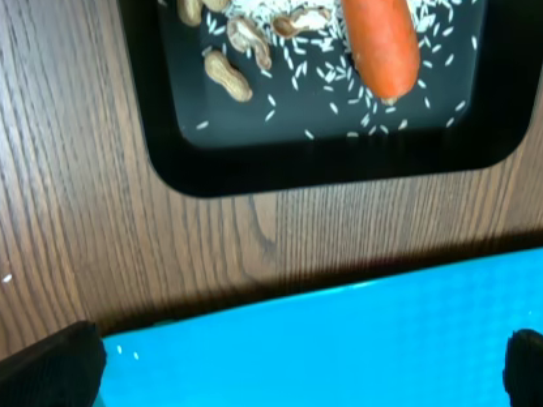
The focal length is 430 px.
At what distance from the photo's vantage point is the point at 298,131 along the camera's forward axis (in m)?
0.231

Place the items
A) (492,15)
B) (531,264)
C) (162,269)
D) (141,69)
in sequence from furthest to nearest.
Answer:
(531,264) > (162,269) > (492,15) > (141,69)

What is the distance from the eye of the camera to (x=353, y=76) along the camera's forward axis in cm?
21.9

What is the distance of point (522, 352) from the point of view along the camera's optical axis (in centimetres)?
8.6

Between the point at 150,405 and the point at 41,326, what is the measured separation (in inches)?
3.81

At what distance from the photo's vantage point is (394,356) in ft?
1.067

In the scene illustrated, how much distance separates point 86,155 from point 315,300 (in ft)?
0.548

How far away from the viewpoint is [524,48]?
19.6cm

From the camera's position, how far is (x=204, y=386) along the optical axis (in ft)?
1.021

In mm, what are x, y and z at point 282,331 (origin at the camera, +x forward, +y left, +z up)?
(297, -8, -89)

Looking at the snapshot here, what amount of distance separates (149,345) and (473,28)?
274 mm

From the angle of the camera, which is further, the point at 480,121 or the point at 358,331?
the point at 358,331

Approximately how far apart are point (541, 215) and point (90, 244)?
295 millimetres

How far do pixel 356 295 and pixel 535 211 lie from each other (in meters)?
0.138

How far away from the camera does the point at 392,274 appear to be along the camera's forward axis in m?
0.290

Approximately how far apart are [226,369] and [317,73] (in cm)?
21.4

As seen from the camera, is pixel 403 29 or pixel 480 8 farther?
pixel 480 8

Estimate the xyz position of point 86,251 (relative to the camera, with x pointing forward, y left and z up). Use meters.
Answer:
(0.253, 0.106, -0.027)

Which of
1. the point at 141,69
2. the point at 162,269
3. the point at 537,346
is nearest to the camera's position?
the point at 537,346

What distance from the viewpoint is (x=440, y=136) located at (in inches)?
9.32

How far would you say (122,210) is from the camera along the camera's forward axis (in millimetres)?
244

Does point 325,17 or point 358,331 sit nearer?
point 325,17

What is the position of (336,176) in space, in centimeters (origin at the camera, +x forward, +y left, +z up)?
(21.1, -3.3, 1.3)
